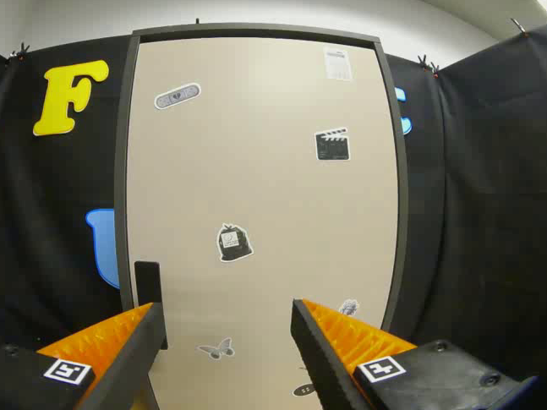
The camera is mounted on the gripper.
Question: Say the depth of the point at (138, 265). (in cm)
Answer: About 26.4cm from the camera.

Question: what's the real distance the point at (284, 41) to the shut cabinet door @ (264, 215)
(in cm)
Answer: I get 24.4cm.

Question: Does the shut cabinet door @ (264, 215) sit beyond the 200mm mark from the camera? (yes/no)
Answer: yes

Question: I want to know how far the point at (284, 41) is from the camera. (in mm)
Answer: About 287mm from the camera.

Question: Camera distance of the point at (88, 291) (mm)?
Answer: 648mm.

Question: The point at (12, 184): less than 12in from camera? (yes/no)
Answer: no

